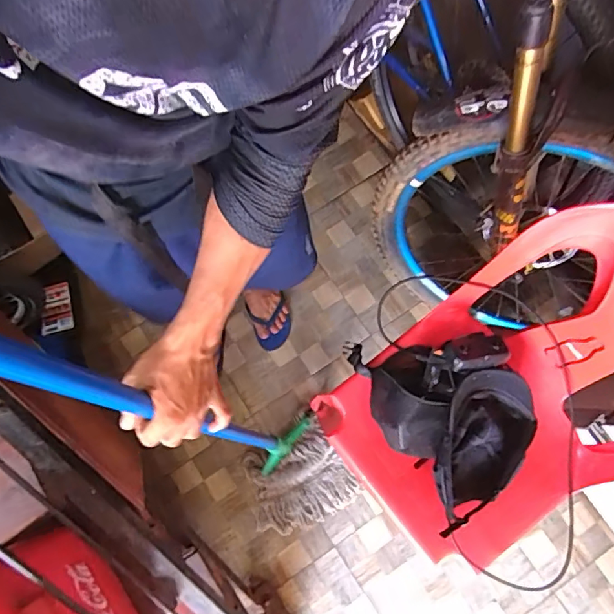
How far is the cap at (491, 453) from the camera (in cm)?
82.4
